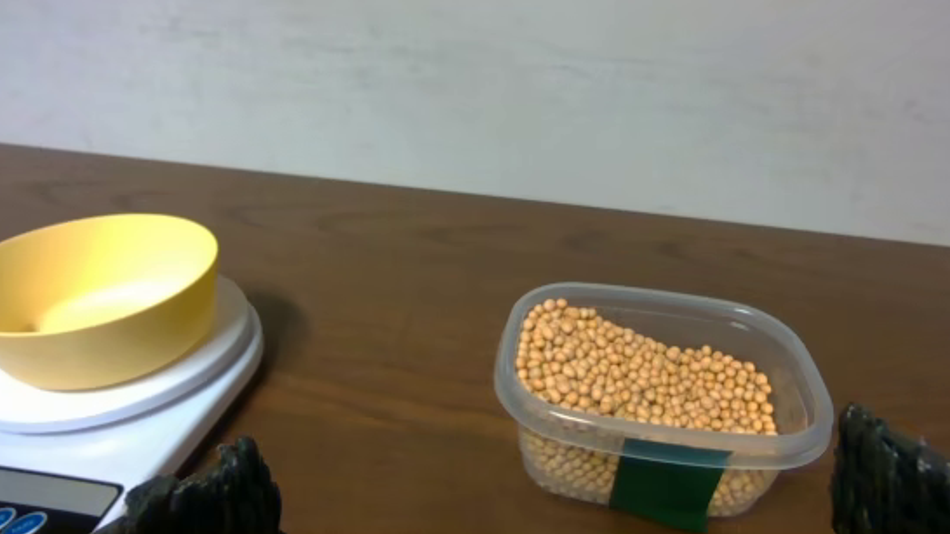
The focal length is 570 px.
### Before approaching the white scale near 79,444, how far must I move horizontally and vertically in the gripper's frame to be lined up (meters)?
Left 0.221 meters, then down 0.112 meters

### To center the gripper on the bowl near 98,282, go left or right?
Left

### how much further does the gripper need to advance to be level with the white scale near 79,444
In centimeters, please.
13.9 centimeters

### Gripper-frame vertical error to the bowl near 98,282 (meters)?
Down 0.068 meters

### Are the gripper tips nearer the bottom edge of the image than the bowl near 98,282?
Yes

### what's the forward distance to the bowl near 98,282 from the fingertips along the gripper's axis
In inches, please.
9.1 inches

